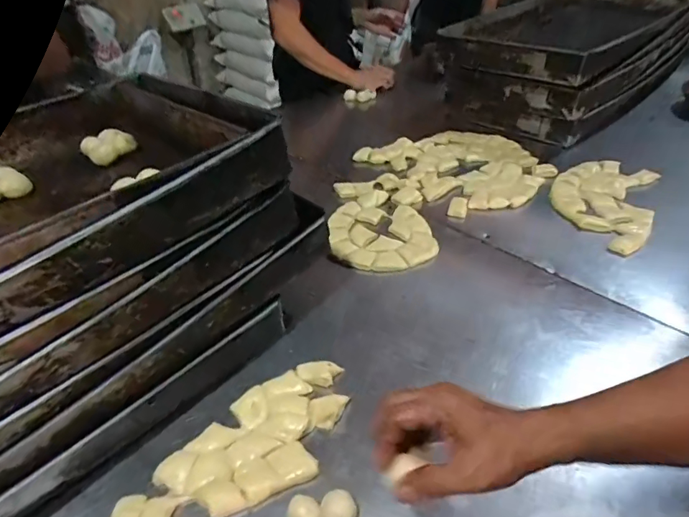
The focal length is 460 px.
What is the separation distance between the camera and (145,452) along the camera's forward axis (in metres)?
0.53

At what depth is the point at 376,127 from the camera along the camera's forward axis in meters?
1.34

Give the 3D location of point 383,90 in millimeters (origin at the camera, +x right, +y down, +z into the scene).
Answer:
(110, -475, 1305)

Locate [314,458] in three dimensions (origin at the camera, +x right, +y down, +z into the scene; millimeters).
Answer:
(-32, 216, 498)

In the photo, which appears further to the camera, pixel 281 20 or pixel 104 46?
pixel 104 46

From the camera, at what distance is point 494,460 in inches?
12.68

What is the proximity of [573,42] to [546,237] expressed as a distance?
1.05m

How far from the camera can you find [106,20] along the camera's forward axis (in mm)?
2083

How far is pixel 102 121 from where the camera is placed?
0.64 m

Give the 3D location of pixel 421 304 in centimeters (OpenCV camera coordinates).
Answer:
(11.1, 6.6, 66.7)

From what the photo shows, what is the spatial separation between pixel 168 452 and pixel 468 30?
1023 mm

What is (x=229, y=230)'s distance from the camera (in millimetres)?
487

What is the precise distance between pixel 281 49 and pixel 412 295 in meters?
0.91

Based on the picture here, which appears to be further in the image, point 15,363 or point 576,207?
point 576,207

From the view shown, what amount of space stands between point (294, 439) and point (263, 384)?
8.4cm

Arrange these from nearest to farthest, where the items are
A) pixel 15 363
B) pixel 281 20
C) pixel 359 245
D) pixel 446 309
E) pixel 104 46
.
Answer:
pixel 15 363, pixel 446 309, pixel 359 245, pixel 281 20, pixel 104 46

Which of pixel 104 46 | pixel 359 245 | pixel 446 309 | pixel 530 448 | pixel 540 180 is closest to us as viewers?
pixel 530 448

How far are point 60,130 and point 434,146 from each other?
2.342 ft

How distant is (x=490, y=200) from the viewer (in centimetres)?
84.5

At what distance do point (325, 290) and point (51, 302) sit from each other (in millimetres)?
359

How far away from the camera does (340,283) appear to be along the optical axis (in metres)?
0.69

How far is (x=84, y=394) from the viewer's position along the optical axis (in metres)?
0.45
